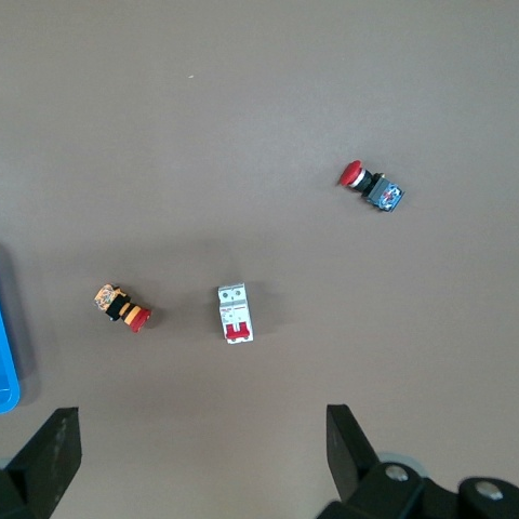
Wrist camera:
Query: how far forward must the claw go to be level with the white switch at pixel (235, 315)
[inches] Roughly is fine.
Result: 15 in.
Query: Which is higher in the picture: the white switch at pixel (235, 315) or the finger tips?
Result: The white switch at pixel (235, 315).
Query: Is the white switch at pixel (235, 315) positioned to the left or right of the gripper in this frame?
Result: Right.
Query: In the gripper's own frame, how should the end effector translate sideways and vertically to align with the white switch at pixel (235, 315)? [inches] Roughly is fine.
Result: 1 in to the right; 2 in down.
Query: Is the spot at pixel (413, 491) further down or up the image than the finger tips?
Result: Down.
